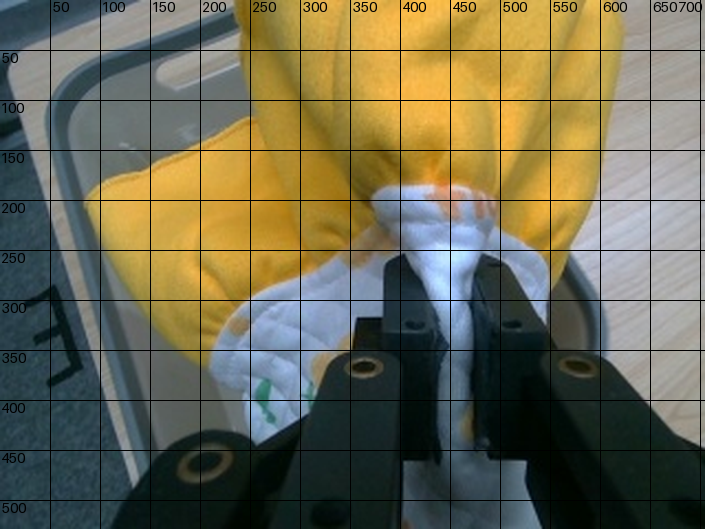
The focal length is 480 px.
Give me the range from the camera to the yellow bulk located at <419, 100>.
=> Around 3.2in.
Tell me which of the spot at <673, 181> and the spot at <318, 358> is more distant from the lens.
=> It would be the spot at <673, 181>.
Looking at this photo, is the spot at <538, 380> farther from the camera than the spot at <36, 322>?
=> no
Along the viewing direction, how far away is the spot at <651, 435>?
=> I'd estimate 2.1in.
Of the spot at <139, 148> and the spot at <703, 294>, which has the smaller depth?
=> The spot at <703, 294> is nearer the lens.
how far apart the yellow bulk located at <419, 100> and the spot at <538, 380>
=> Straight line: 2.0in.
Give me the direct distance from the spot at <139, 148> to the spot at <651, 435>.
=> Close to 12.9in.
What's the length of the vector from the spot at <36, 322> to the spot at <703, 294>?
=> About 44.1in.
